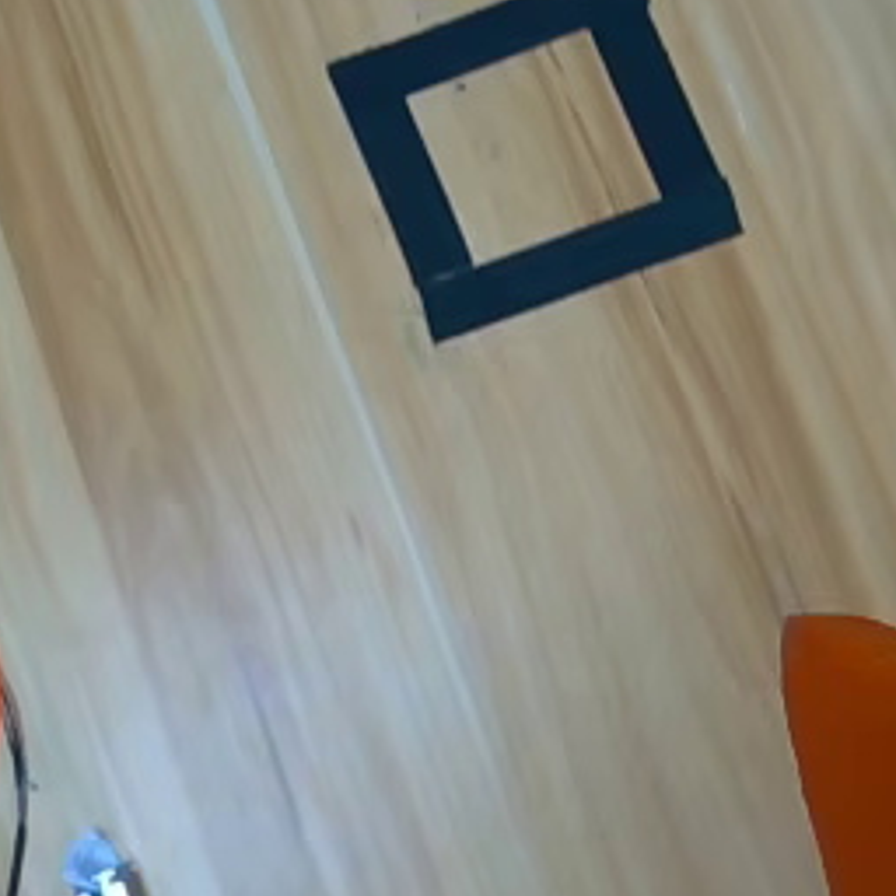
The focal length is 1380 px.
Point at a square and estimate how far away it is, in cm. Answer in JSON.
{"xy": [600, 1], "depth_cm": 43.8}
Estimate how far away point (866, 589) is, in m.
0.407
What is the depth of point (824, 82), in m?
0.427
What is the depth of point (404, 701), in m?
0.417
